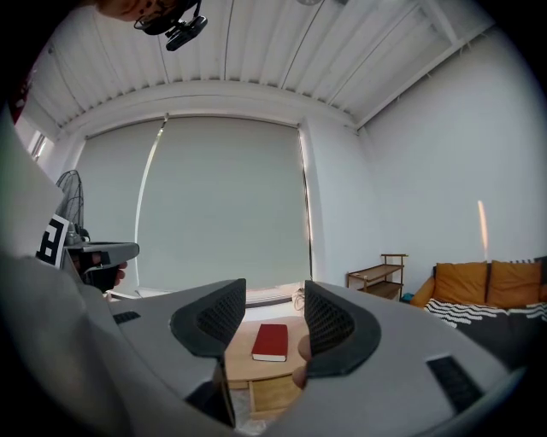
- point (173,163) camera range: 102.9 cm
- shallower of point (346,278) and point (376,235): Point (346,278)
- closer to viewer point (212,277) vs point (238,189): Point (212,277)
